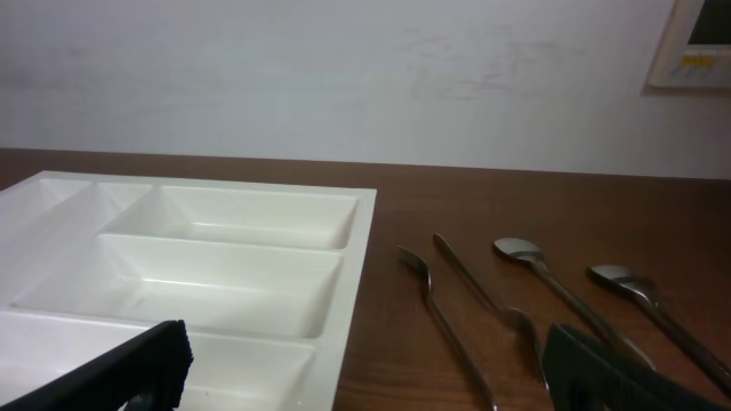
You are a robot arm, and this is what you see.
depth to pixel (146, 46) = 0.569 metres
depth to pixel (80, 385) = 0.062 metres
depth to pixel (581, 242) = 0.426 metres
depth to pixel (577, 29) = 0.484 metres
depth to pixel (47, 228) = 0.395 metres
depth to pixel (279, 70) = 0.562 metres
